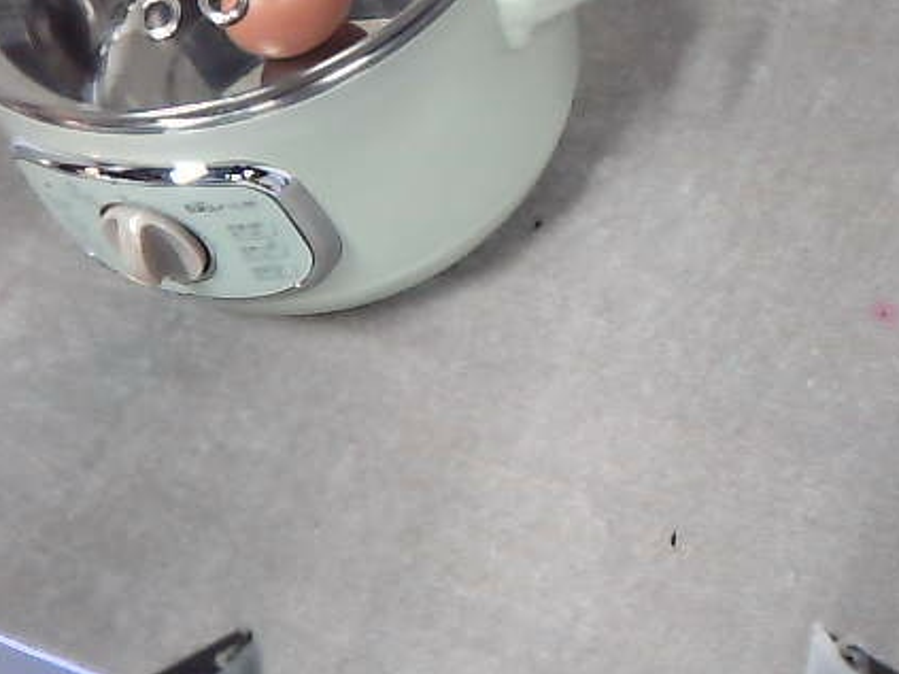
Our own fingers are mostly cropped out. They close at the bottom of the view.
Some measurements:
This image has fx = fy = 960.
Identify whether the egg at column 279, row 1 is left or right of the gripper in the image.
left
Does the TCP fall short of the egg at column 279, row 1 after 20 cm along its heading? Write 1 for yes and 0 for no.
1
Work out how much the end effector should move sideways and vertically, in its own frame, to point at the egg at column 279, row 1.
left 10.7 cm, then up 10.8 cm
